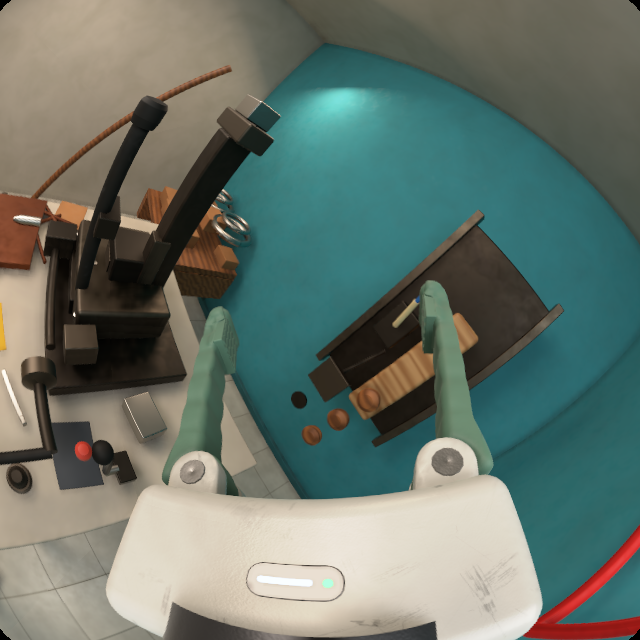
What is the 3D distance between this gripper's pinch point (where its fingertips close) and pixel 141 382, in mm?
778

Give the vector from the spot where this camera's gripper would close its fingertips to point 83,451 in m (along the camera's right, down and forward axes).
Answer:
(-0.385, 0.216, 0.098)

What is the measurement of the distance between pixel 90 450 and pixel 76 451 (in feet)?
0.09

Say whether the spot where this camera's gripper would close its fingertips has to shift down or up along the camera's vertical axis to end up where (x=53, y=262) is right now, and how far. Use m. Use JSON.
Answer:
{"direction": "up", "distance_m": 0.180}

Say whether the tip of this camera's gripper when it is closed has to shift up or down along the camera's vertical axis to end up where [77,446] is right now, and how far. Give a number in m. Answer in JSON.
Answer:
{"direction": "down", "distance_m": 0.209}

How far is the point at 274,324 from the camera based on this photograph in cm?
183.0

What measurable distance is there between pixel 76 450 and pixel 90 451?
0.03 meters

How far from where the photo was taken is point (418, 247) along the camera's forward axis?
4.322ft

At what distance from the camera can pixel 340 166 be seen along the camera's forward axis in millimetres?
1571

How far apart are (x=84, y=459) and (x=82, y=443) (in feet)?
0.09

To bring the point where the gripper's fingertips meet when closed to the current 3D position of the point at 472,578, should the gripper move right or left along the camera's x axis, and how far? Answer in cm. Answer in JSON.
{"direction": "right", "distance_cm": 2.5}

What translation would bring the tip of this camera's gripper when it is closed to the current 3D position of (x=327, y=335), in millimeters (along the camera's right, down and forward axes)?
(42, 97, 1428)

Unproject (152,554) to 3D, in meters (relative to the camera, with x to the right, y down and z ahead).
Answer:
(-0.038, 0.054, 0.036)

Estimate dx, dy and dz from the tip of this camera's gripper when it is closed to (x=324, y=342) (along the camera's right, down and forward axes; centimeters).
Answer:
(2.4, 14.0, 143.8)

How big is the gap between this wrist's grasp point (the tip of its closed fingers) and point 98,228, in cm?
61.8

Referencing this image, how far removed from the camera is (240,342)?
201.7 cm

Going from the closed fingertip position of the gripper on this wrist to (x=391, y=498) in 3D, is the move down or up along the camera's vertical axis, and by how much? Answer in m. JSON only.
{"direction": "down", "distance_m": 0.043}

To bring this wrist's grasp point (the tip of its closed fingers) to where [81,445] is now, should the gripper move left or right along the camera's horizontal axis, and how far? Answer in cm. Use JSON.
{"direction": "left", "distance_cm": 39.1}

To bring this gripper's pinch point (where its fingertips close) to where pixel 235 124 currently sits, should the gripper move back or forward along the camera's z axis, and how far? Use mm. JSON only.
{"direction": "forward", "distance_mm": 343}

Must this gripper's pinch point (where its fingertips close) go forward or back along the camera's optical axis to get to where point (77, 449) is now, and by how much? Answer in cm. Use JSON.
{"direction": "forward", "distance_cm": 9.3}
